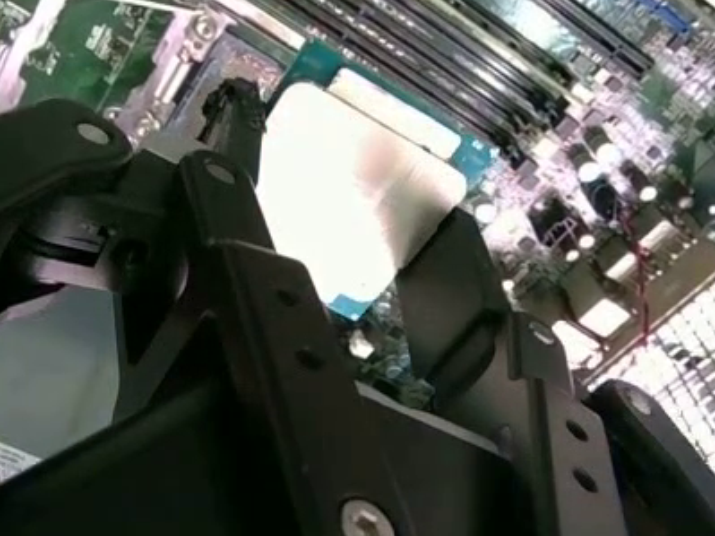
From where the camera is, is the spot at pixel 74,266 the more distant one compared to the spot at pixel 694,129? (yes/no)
no

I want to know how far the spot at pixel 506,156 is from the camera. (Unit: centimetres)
26.5 cm

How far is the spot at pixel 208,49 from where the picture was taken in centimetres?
24.4 cm

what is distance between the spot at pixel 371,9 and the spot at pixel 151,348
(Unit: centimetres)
17.5 cm

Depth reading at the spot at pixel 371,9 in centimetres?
24.0 cm

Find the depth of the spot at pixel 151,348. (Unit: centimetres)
10.0 cm

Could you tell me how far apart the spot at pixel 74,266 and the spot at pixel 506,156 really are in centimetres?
19.3 cm

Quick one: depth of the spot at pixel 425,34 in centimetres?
24.7 cm

